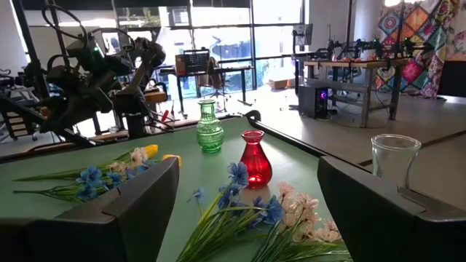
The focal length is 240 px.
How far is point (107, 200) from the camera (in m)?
0.066
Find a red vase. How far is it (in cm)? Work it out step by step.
Position in the image: (255, 159)
Endpoints: (249, 131), (261, 187)
Size in the image = sqrt((261 - 249)**2 + (187 - 131)**2) = 57 px
True size ~ 10.8 cm
Depth = focal length * true size / size in the image = 240 * 10.8 / 57 = 45.5 cm
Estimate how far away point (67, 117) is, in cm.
51.5
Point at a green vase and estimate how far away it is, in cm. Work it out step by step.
Position in the image: (211, 135)
Endpoints: (210, 100), (210, 152)
Size in the image = 152 - 100 = 52 px
True size ~ 13.5 cm
Depth = focal length * true size / size in the image = 240 * 13.5 / 52 = 62.3 cm
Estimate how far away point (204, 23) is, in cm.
416.2
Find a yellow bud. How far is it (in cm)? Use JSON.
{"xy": [151, 148], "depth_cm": 60.4}
